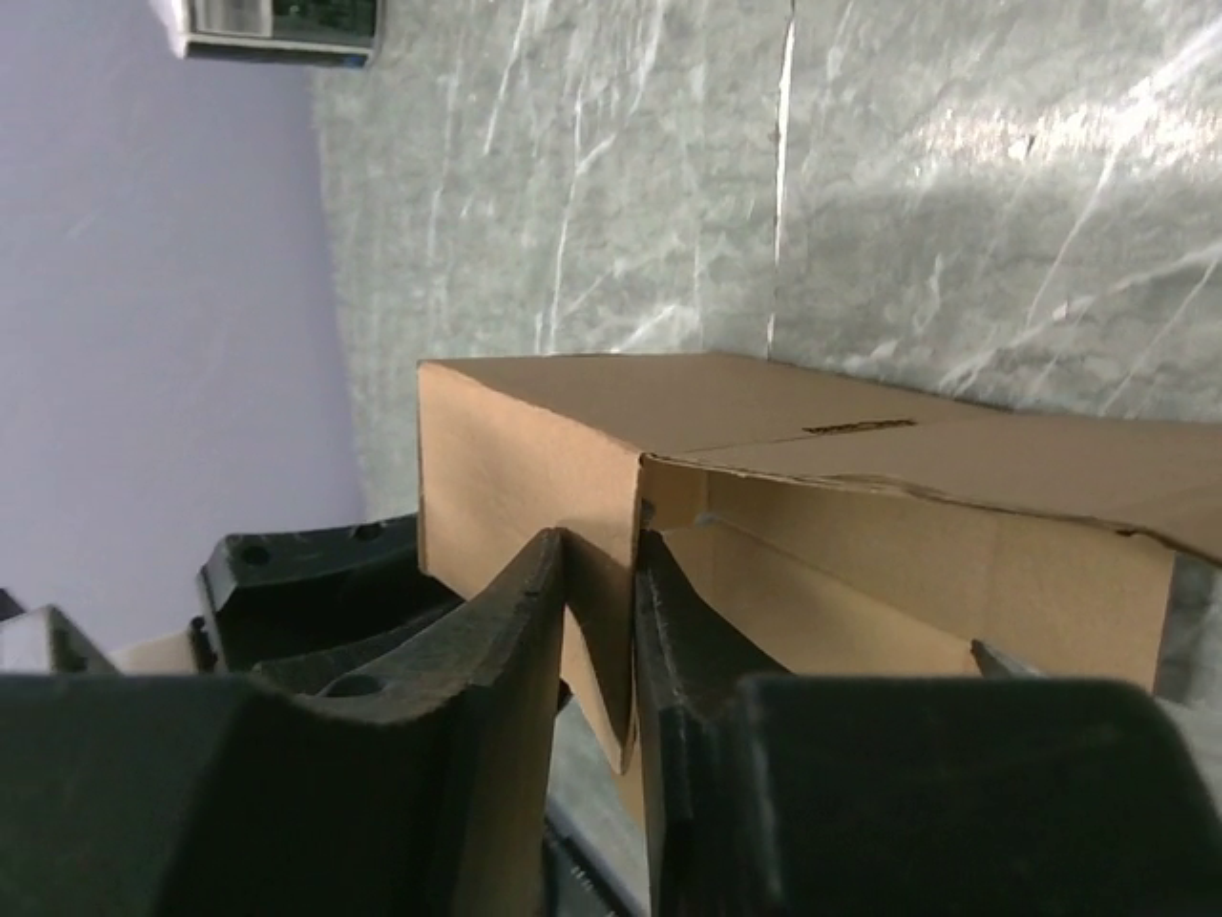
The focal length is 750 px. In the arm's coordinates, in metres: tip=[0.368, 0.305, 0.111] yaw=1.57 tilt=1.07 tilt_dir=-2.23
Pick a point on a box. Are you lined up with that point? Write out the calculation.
Box: at (867, 526)
Spot straight below the gripper: (903, 462)
Offset right in the image ≈ -0.009 m
Offset up in the image ≈ -0.021 m
Image right, in the arm's axes = (cos(yaw), sin(yaw)) = (cos(1.57), sin(1.57)) = (0.001, 1.000)
Image up, in the arm's axes = (-sin(yaw), cos(yaw)) = (-1.000, 0.001)
Move = offset right × image right + offset up × image up = -0.009 × (0.001, 1.000) + (-0.021) × (-1.000, 0.001) = (0.021, -0.009) m
Goal = tip + move = (0.368, 0.305) + (0.021, -0.009) = (0.389, 0.296) m
Length of the move = √(0.021² + (-0.009)²) = 0.023 m
Lined up (within 0.02 m)? 0.023 ≥ 0.02, so no
